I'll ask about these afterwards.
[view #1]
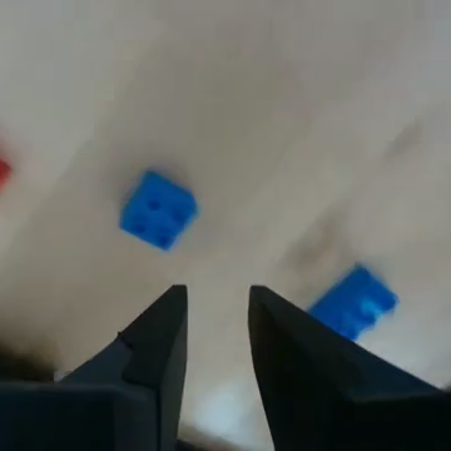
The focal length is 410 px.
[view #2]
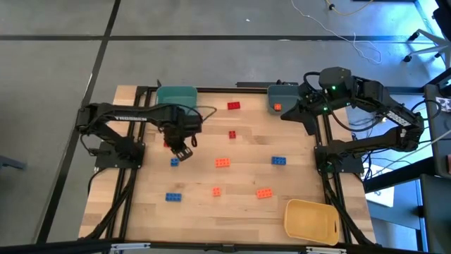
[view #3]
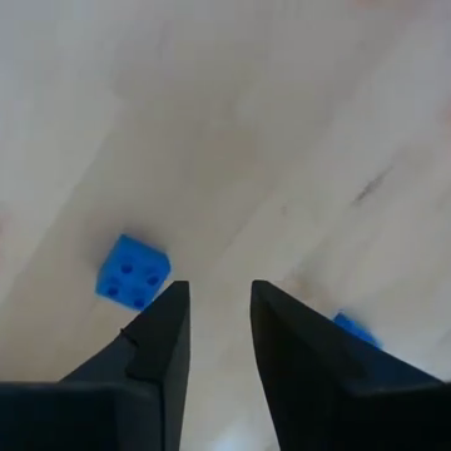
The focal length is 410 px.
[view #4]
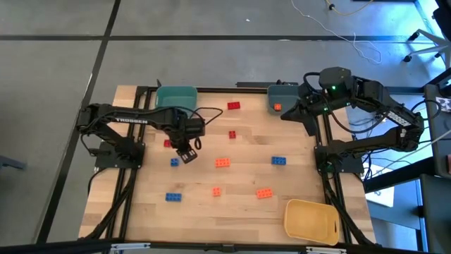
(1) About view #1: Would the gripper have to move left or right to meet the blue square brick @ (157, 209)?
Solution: Left.
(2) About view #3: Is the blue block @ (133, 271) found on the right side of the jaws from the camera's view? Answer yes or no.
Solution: No.
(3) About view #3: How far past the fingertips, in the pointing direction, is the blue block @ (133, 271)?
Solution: 10.6 cm.
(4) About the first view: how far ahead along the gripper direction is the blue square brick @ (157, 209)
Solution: 11.2 cm.
